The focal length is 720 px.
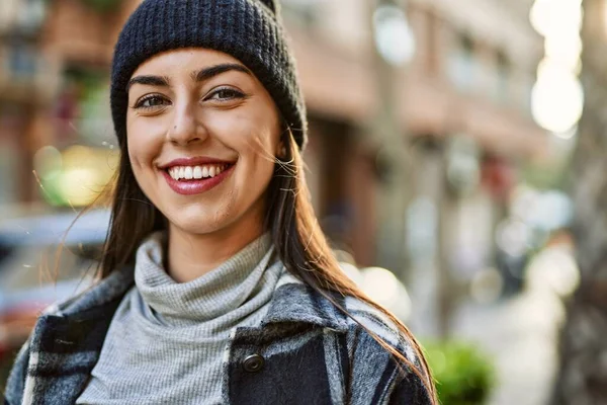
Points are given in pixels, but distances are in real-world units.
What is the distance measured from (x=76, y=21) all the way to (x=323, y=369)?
9753 millimetres

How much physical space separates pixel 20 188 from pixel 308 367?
1176 centimetres

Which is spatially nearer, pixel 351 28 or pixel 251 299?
pixel 251 299

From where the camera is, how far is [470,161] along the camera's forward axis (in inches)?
819

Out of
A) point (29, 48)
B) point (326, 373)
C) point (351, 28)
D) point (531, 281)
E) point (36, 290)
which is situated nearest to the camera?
point (326, 373)

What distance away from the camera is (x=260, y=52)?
185 cm

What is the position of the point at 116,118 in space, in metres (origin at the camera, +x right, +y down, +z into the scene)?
(-0.53, -0.24, 2.04)

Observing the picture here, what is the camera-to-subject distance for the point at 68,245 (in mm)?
6355

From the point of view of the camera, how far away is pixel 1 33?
11.5 meters

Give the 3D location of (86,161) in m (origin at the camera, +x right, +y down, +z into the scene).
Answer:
(-3.52, -0.66, 11.64)

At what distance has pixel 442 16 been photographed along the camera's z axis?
18281 mm

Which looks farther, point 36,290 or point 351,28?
point 351,28

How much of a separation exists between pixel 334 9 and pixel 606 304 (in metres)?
10.6

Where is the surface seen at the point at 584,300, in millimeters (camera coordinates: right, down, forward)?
(1755, 610, 4488)

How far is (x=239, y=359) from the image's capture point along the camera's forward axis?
67.4 inches

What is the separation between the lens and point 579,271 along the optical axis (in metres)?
4.59

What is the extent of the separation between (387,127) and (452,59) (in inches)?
550

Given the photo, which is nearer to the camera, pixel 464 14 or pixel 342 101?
pixel 342 101

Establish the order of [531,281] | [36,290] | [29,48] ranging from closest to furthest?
[36,290]
[29,48]
[531,281]

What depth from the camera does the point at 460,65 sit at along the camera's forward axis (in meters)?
20.5

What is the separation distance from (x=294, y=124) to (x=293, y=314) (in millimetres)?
573

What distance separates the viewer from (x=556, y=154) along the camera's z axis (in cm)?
3384

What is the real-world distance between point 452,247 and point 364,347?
1897cm
